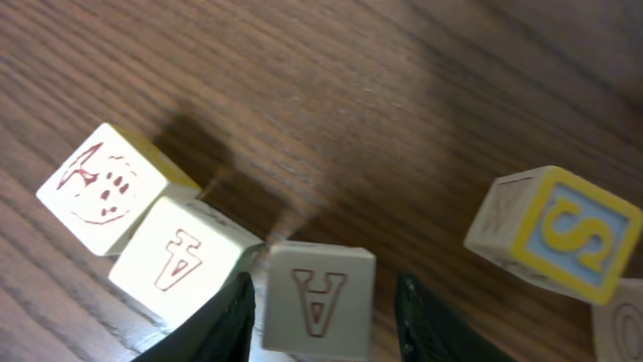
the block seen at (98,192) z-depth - 9.7cm.
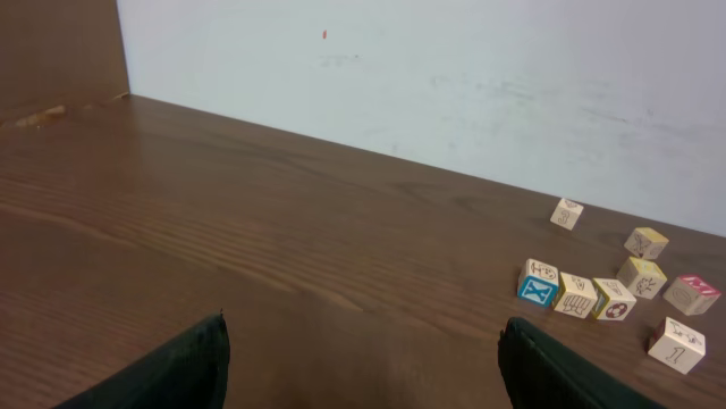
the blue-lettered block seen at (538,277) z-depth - 35.7cm.
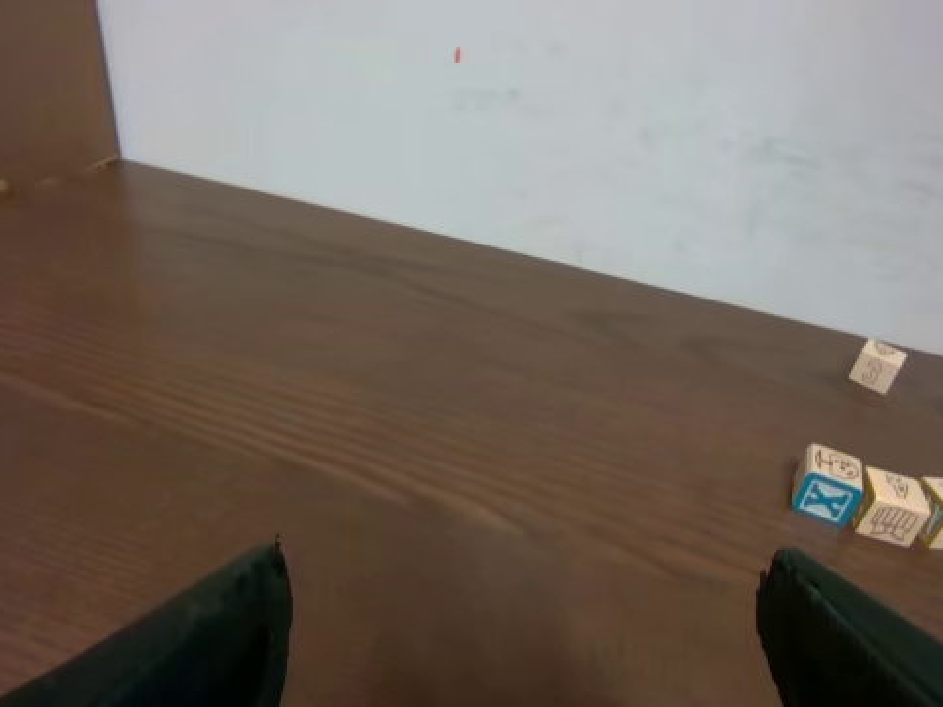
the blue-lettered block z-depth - 35.8cm.
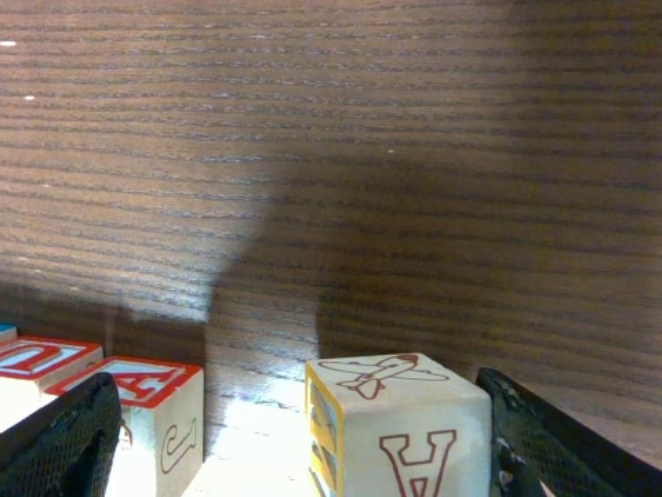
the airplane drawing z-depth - 10.2cm.
